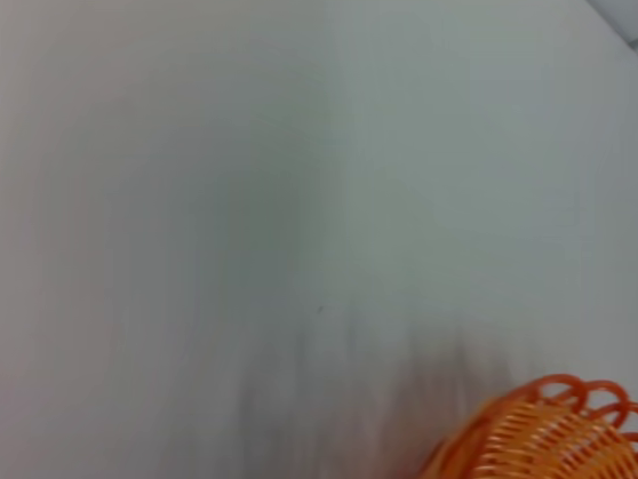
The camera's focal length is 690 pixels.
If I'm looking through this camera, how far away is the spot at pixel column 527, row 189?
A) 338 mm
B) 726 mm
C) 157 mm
A) 338 mm
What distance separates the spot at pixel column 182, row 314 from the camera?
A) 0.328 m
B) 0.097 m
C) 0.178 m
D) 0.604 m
C) 0.178 m
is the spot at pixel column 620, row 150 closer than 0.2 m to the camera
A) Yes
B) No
B) No
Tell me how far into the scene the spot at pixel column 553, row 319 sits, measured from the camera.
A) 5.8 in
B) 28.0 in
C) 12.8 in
C) 12.8 in
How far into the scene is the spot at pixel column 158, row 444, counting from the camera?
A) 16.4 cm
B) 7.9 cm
A) 16.4 cm
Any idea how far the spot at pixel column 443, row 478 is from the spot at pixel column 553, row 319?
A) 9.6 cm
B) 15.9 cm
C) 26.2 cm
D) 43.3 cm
B) 15.9 cm
